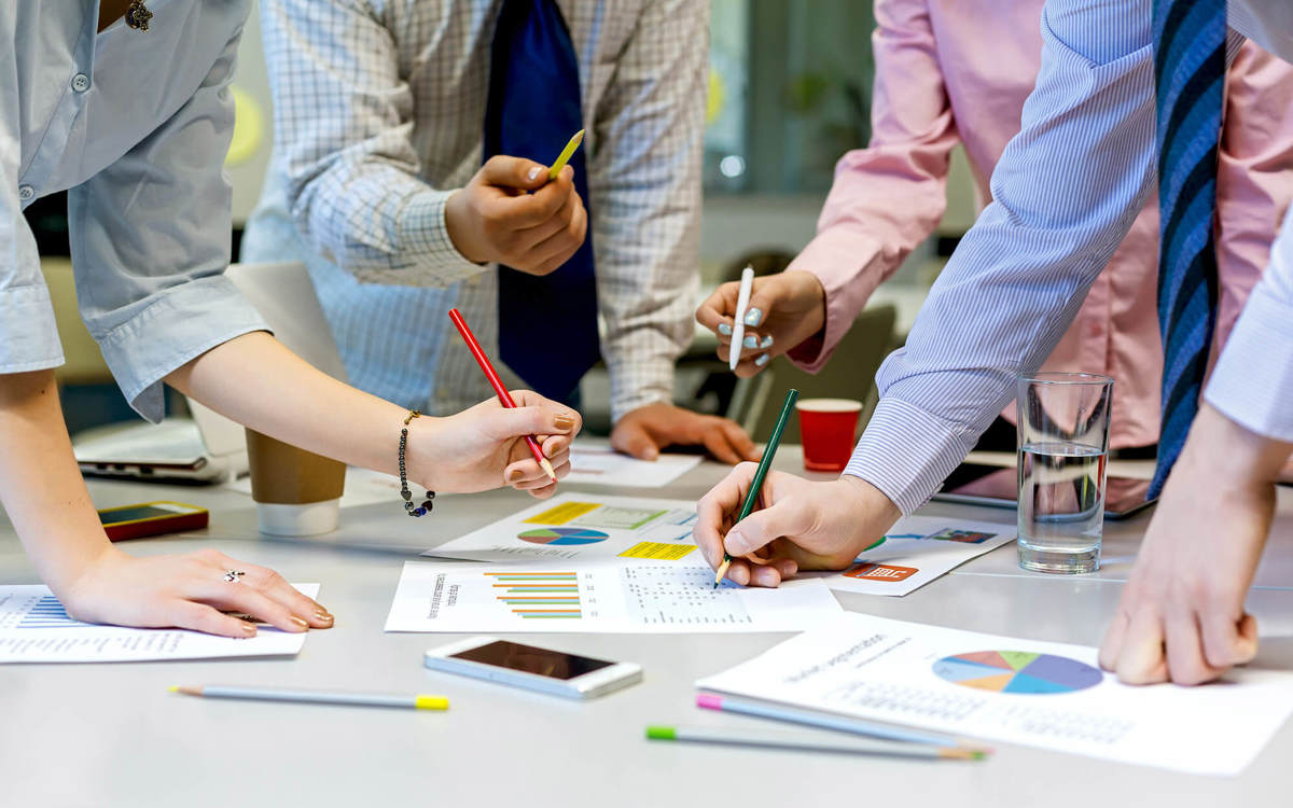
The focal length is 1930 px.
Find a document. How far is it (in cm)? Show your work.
Pixel: (596, 597)
Endpoints: (394, 597), (840, 609)
Apparent size = √((840 − 394)² + (609 − 597)²) = 446 px
True size ≈ 27.7 cm
Distance = focal length × true size / apparent size = 1930 × 27.7 / 446 = 119.9 cm
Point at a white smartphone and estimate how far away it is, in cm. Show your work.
Pixel: (531, 666)
Endpoints: (428, 653), (638, 681)
Apparent size = √((638 − 428)² + (681 − 653)²) = 212 px
True size ≈ 11.7 cm
Distance = focal length × true size / apparent size = 1930 × 11.7 / 212 = 106.5 cm
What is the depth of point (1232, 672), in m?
1.058
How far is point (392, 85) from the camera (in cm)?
170.6
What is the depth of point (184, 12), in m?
1.278
